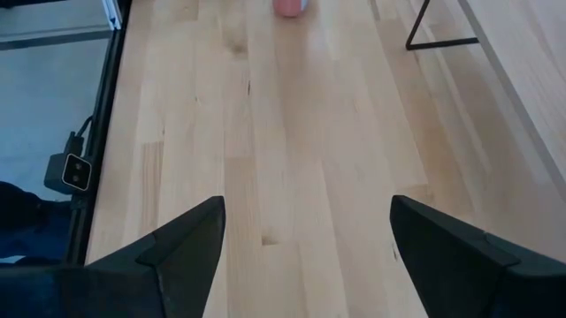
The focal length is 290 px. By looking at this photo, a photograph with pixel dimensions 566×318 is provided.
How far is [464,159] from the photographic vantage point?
403mm

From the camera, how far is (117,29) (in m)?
0.554

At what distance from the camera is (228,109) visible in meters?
0.462

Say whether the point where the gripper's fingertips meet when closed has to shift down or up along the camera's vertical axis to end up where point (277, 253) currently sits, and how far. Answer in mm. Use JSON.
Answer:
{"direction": "down", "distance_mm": 104}

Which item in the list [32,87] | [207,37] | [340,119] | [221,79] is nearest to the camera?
[340,119]

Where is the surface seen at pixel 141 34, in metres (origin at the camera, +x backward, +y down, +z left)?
(-0.549, -0.239, 0.269)

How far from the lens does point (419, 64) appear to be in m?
0.478

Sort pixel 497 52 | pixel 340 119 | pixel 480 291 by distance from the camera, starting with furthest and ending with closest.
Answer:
pixel 340 119, pixel 497 52, pixel 480 291

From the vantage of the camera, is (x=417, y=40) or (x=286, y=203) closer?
(x=286, y=203)

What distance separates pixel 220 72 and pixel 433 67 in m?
0.358

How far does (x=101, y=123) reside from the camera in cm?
46.2

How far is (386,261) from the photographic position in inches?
13.92

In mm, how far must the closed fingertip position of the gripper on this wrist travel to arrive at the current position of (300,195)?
289

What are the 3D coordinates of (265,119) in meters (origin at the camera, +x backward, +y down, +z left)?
(-0.450, -0.060, 0.025)

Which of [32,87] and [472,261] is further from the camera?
[32,87]

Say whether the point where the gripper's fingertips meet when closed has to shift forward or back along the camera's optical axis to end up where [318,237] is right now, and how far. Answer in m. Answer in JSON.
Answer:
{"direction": "forward", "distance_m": 0.262}

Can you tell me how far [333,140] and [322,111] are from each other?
0.054 metres

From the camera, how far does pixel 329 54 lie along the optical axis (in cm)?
49.9

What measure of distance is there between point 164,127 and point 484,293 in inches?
18.16

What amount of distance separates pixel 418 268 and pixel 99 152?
48.0 centimetres

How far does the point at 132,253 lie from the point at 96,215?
0.412 m

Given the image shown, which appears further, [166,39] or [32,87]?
[32,87]

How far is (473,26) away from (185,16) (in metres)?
0.490

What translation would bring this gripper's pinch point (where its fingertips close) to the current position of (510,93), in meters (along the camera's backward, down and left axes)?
(-0.174, -0.083, -0.217)

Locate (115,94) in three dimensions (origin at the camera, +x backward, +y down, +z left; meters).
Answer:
(-0.491, -0.108, 0.286)

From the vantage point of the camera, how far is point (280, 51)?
1.667 feet

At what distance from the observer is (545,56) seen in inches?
11.47
